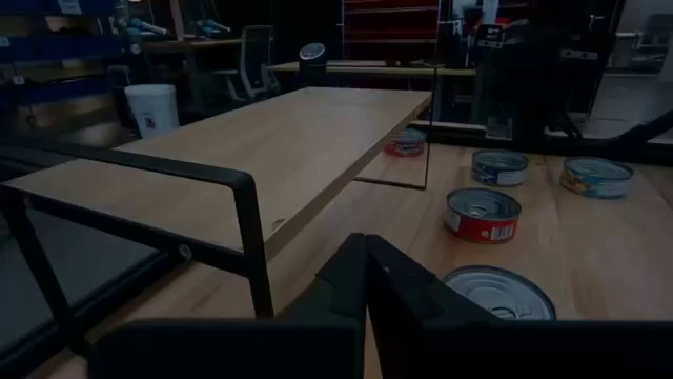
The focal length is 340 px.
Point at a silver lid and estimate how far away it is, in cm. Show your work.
Location: (485, 204)
Edge pixels: (448, 204), (519, 204)
Apparent size = 519 − 448 = 71 px
Actual size ≈ 8.5 cm
Distance from the camera = focal length × actual size ÷ apparent size = 340 × 8.5 ÷ 71 = 40.7 cm
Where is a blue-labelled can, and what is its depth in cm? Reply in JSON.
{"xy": [596, 178], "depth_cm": 47.4}
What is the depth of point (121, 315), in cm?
31.1
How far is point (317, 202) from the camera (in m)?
0.202
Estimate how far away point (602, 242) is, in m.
0.378
